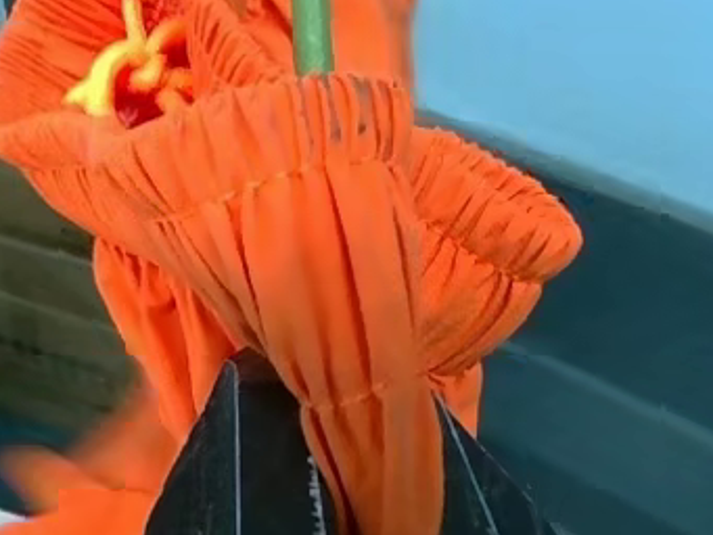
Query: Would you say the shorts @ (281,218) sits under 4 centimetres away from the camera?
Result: no
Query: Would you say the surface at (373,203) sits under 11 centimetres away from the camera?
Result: yes
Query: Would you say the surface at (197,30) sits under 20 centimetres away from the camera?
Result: yes
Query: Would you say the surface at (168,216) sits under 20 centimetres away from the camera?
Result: yes
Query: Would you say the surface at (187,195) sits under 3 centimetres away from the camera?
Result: no
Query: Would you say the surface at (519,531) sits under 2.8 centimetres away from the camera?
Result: no
